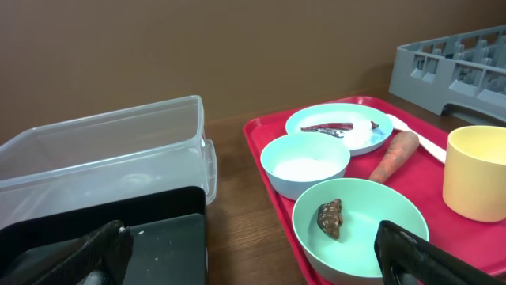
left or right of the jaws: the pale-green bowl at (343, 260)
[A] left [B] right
[B]
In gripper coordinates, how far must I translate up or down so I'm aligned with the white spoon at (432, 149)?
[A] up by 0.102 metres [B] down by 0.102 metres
[B]
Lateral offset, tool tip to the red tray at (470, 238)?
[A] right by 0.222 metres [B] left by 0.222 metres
[A]
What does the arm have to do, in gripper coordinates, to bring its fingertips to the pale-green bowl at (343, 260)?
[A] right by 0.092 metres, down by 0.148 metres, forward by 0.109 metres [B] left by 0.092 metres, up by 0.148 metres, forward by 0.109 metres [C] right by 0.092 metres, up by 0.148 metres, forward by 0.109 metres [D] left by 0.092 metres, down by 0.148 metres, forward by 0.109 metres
[A]
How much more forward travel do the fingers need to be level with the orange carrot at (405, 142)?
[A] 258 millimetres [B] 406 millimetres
[A]
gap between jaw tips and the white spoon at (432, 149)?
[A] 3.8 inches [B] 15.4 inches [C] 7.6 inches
[B]
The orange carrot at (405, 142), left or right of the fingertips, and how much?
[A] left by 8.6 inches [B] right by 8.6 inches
[B]
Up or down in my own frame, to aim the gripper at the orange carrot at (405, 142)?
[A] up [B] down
[B]
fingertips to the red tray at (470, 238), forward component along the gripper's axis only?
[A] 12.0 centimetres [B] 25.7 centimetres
[A]
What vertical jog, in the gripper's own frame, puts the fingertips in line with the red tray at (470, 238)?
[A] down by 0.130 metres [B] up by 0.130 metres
[A]
